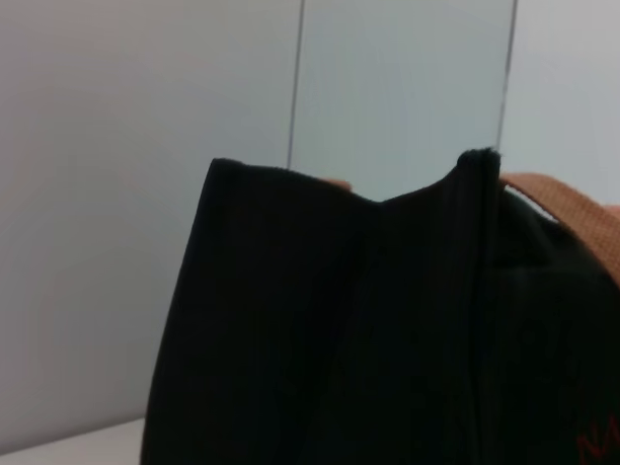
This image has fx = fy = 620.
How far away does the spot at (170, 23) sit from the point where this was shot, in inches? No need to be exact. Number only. 17
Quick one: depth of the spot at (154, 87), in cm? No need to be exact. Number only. 44
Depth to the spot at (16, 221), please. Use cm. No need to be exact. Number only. 39
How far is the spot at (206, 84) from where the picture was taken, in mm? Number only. 474
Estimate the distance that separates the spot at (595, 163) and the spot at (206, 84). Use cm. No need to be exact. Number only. 54
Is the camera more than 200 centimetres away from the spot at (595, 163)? no
